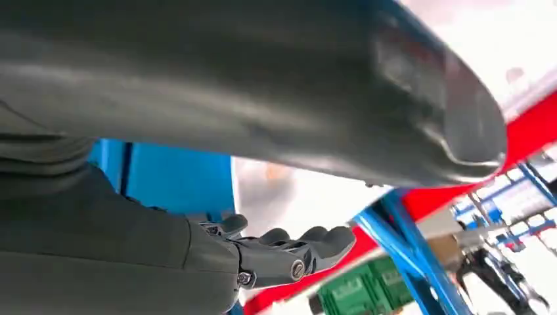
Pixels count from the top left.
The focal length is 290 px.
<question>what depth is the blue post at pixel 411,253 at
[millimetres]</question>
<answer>Roughly 361 millimetres from the viewpoint.</answer>
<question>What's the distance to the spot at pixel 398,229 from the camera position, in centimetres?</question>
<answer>Around 37.8 centimetres.</answer>
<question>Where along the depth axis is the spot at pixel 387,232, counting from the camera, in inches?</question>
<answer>The camera is 14.7 inches from the spot at pixel 387,232.</answer>
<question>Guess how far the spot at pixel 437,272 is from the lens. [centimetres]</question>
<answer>Approximately 34.6 centimetres.</answer>
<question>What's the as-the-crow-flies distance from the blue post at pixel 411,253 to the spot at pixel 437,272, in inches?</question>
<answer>About 1.4 inches.</answer>
